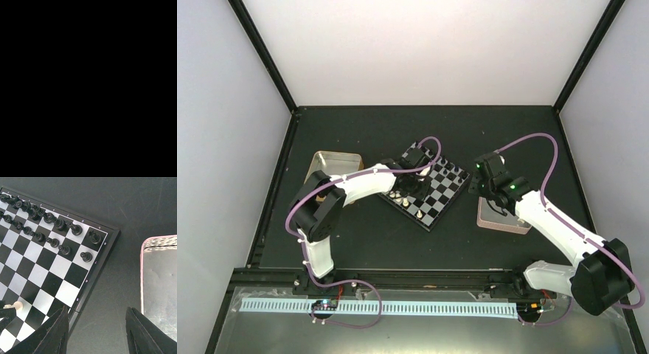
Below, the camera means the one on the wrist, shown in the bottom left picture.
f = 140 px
[request] Estimate how far the board seen at (43, 272) lies from the surface at (86, 229) in the physical scene. I need it in mm.
[reply] 103 mm.
[request] Which is the closer of the two, the surface at (52, 194) or the surface at (145, 281)?
[reply] The surface at (145, 281).
[request] Camera-to-board seen at (43, 272) range in mm?
[reply] 246 mm.
[request] What's the range from the camera to the surface at (21, 220) in mm?
[reply] 281 mm.
[request] i need the depth for the surface at (78, 263)
I need it in mm.
[reply] 228 mm.
[request] Let me check the distance from the surface at (145, 281) to the surface at (82, 203). I need it in mm.
[reply] 171 mm.
[request] How far back from the lens is the surface at (82, 203) in mm?
[reply] 258 mm.
